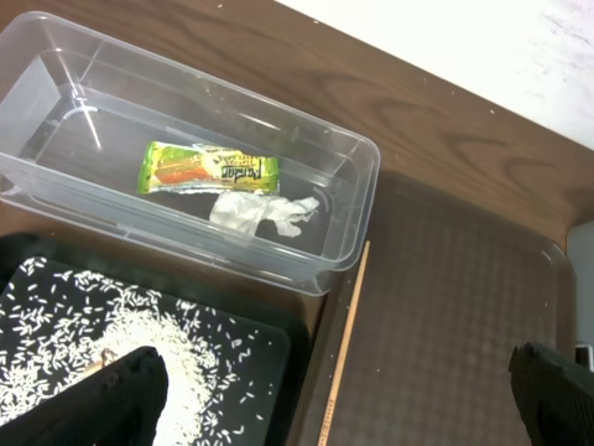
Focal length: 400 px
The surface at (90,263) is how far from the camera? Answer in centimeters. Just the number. 38.1
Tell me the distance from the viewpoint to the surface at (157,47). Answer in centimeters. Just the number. 48.7
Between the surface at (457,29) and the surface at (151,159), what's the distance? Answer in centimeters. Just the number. 40.4
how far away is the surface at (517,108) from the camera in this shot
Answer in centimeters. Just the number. 57.0
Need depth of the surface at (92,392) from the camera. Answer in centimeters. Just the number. 8.3
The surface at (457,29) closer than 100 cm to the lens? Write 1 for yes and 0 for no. 1
